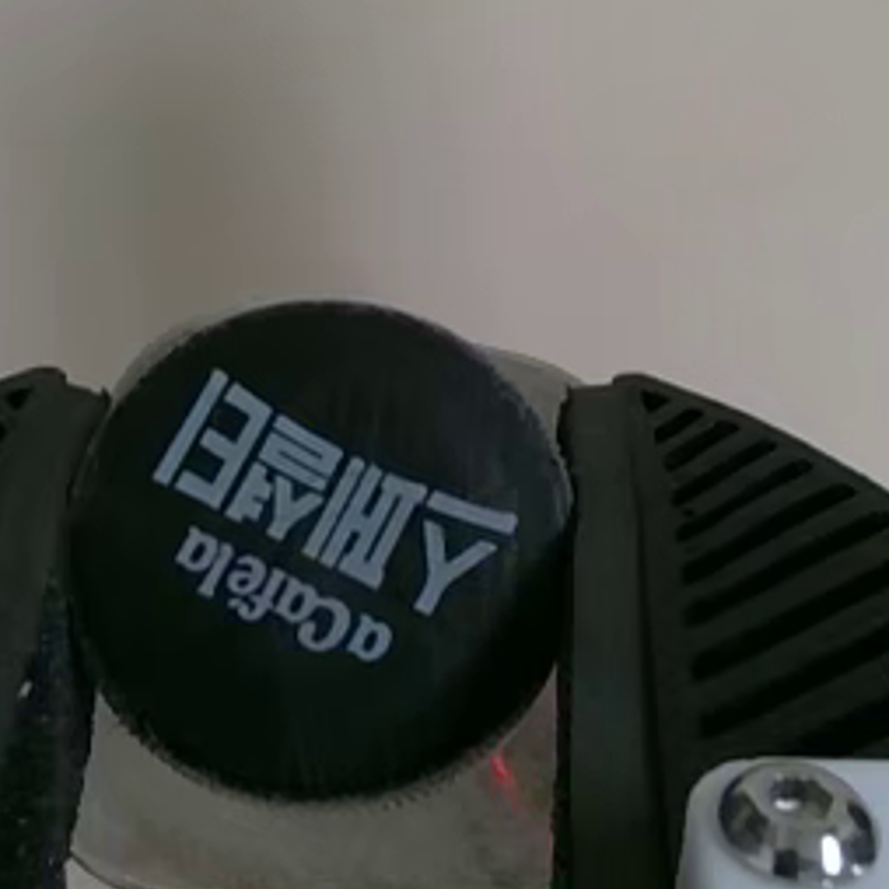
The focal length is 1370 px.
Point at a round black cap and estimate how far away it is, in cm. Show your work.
Location: (320, 498)
Endpoints: (71, 551), (561, 551)
Apparent span = 561 − 71 = 490 px
Physical span ≈ 3.8 cm
Distance from the camera = focal length × physical span / apparent span = 1370 × 3.8 / 490 = 10.6 cm
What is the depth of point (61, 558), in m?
0.102
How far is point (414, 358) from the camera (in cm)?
11.0
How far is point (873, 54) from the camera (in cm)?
28.3
